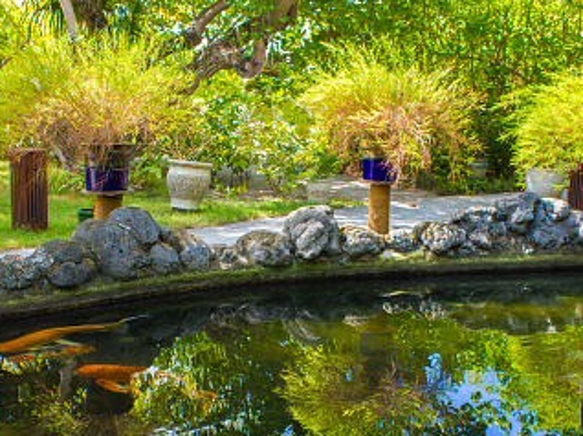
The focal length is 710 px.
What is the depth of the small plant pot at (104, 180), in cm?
610.9
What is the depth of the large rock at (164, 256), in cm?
608.6
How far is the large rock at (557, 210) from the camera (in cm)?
742.2
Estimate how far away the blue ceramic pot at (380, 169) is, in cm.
700.0
